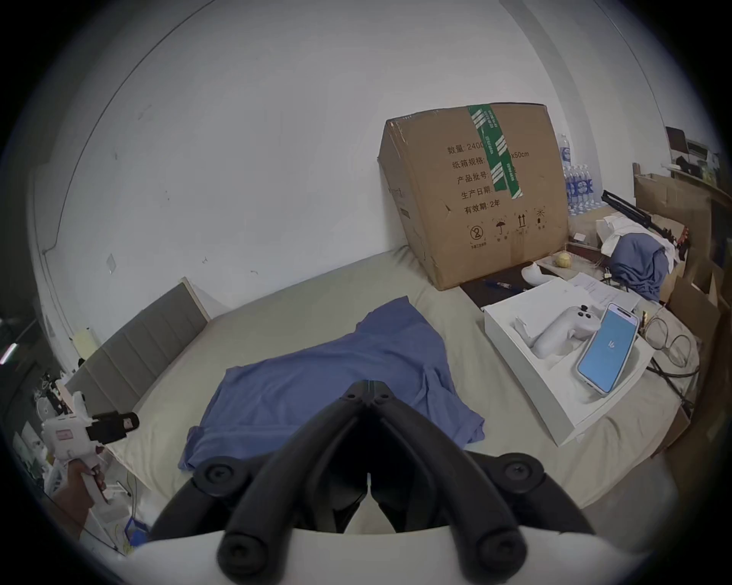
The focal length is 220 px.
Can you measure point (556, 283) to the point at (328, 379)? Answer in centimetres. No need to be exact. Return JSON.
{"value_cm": 53}
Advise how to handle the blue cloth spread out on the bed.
Pinch the cloth gently by an edge or corner and lift it slowly so it doesn't bunch up.
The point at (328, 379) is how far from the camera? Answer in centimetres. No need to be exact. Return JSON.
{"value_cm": 44}
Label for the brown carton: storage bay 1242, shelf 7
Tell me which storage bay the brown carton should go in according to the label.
The brown carton should go in storage bay 1242.
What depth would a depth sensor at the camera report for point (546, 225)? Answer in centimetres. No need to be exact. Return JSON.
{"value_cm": 51}
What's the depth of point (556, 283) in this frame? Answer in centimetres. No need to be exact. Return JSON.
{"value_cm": 34}
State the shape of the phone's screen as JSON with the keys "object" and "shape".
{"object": "phone screen", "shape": "rectangle"}
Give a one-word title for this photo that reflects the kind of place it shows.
Bedroom
